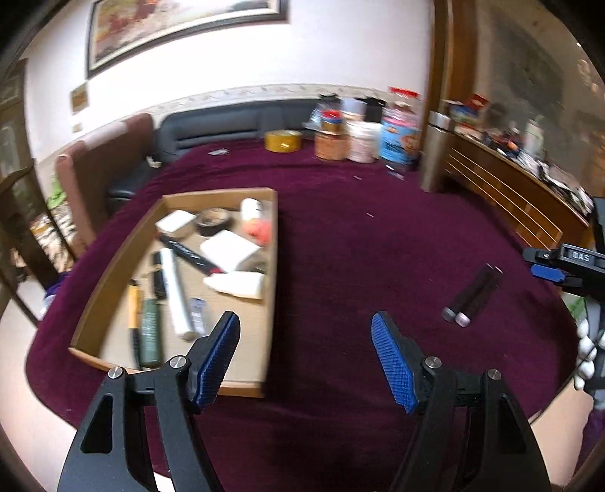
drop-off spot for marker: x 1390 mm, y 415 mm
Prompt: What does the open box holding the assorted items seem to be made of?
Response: cardboard

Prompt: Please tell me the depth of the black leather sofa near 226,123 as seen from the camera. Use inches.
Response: 52.3

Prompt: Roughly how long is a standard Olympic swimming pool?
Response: 50 metres

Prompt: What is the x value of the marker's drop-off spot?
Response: 1390 mm

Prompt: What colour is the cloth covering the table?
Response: The cloth is a deep purple or maroon.

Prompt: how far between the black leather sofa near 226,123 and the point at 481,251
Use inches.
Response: 62.3

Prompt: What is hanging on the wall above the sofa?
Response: a framed picture

